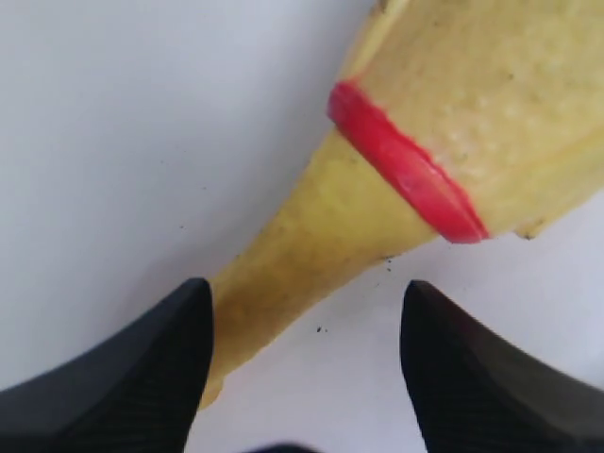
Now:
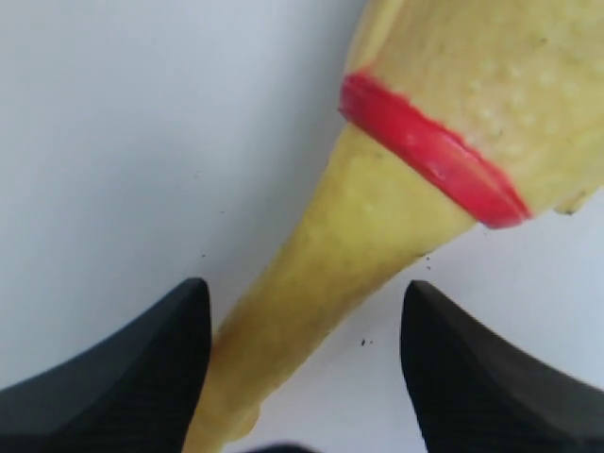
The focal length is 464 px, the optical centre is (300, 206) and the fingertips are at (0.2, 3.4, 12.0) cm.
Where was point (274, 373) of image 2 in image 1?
[233, 350]
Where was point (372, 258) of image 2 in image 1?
[339, 255]
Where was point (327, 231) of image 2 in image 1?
[301, 225]
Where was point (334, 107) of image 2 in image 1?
[322, 109]
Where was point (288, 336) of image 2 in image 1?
[251, 318]
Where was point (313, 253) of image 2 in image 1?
[286, 243]
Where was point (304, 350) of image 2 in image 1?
[267, 332]
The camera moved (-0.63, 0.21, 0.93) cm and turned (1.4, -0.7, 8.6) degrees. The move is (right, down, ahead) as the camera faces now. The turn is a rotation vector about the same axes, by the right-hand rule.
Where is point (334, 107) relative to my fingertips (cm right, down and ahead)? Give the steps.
In image 1: (322, 109)
Lens distortion: small
Corrected for the turn = (322, 109) rotated by (-1.4, 0.7, -8.6) degrees = (314, 118)
Shift in x = 314 - 334 = -20 px
Pixels from centre = 314 - 300 = 14 px
Depth = (focal length * move right - pixels from centre * move ahead) / shift = (464 * (-0.63) - 14 * 0.93) / (-20) = (-292.32 - 13.02) / (-20) = -305.34 / (-20) = 15.3 cm
Right of the camera = (x - centre x) * depth / focal length = (334 - 300) * 15.3 / 464 = 1.1 cm
Down from the camera = (y - centre y) * depth / focal length = (107 - 206) * 15.3 / 464 = -3.3 cm
Offset = (right, down, depth) - fingertips = (1.1, -3.3, 15.3) - (0.2, 3.4, 12.0) = (0.9, -6.7, 3.3) cm
If I closed now, would that point be between the fingertips? no
